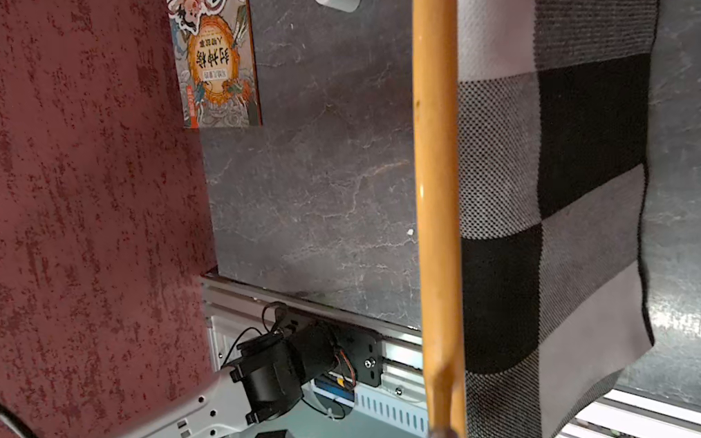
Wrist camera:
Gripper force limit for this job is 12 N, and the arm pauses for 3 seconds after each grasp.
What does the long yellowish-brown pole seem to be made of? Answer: It seems to be made of wood or bamboo.
i need the depth for the scarf at pixel (584,121) Answer: approximately 0.27 meters
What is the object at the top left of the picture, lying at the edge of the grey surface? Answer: It is a colourful illustrated book or booklet with Chinese characters on its cover.
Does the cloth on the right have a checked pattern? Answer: Yes, it does.
When you look at this photo, can you tell me which of the two, pixel (599,333) or pixel (189,260), is positioned farther away from the camera that took it? Answer: pixel (189,260)
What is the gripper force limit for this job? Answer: 12 N
I need to know: is pixel (339,0) over 0.7 meters from the camera? Answer: no
